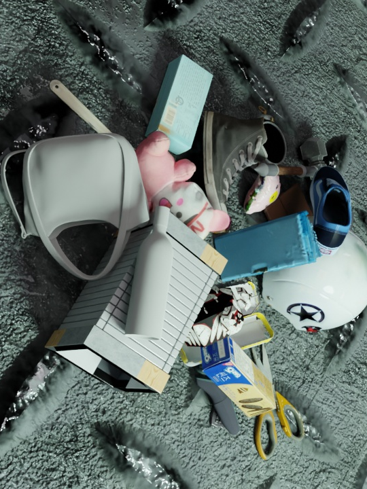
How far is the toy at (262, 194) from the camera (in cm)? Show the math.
Opposite edges: (274, 176), (250, 214)
Real size ≈ 9.2 cm
Size in the image = sqrt((274 - 250)^2 + (214 - 176)^2) = 45 px
Focal length ≈ 620 px
Distance from the camera = focal length * real size / size in the image = 620 * 9.2 / 45 = 126.8 cm
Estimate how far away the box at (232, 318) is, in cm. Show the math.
Opposite edges: (179, 358), (271, 328)
Real size ≈ 17.9 cm
Size in the image = sqrt((271 - 179)^2 + (358 - 328)^2) = 97 px
Distance from the camera = focal length * real size / size in the image = 620 * 17.9 / 97 = 114.4 cm
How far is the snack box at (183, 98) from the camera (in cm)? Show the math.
Opposite edges: (198, 64), (169, 151)
Real size ≈ 17.1 cm
Size in the image = sqrt((198 - 169)^2 + (151 - 64)^2) = 92 px
Distance from the camera = focal length * real size / size in the image = 620 * 17.1 / 92 = 115.2 cm
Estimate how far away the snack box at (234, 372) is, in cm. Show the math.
Opposite edges: (210, 344), (274, 409)
Real size ≈ 16.1 cm
Size in the image = sqrt((274 - 210)^2 + (409 - 344)^2) = 91 px
Distance from the camera = focal length * real size / size in the image = 620 * 16.1 / 91 = 109.7 cm
